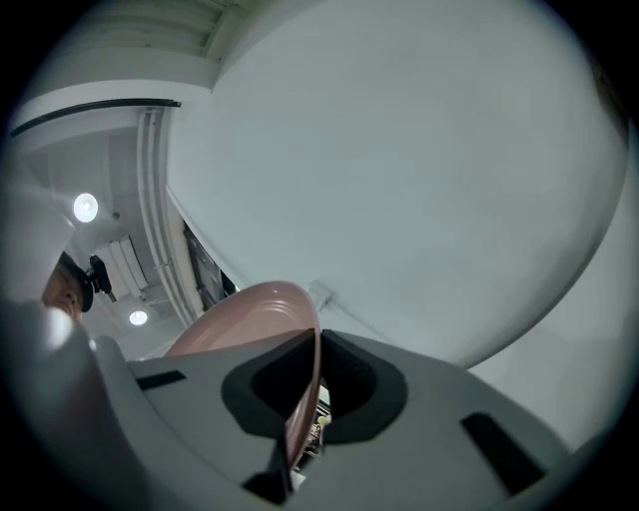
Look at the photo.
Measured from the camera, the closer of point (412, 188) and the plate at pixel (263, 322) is the plate at pixel (263, 322).
